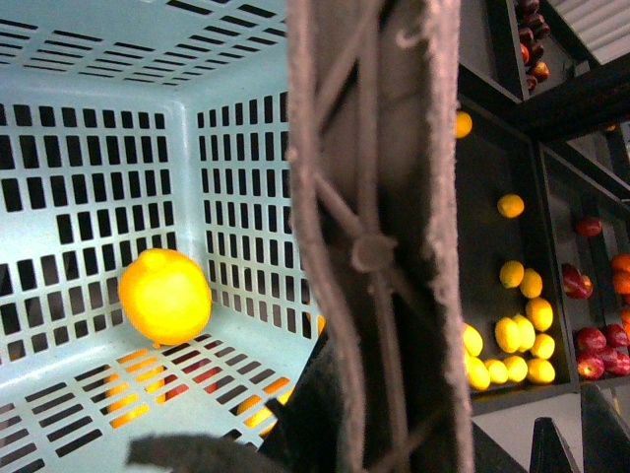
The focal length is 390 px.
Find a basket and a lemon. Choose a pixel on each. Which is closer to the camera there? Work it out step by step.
Basket: pixel (143, 115), depth ~ 30.4 cm
Lemon: pixel (162, 288), depth ~ 27.6 cm
Compare the depths: 27.6 < 30.4
Closer to the camera: lemon
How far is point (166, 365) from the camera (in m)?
0.29
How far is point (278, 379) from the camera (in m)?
0.27
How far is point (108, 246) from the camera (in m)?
0.29
